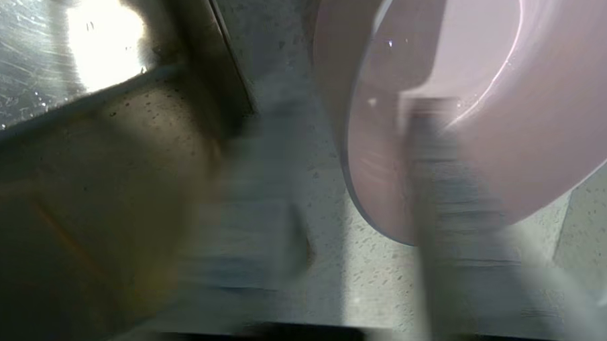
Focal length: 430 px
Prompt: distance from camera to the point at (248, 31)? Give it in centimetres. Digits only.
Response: 12.5

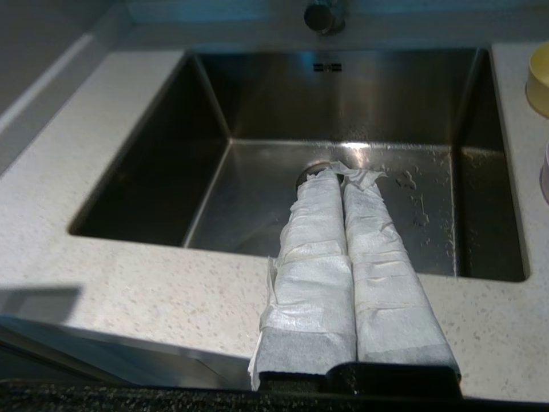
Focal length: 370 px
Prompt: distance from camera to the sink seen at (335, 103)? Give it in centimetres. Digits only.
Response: 68.0

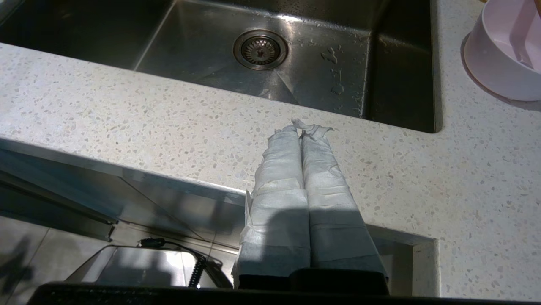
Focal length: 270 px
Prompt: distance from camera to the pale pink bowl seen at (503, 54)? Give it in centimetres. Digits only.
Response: 23.8

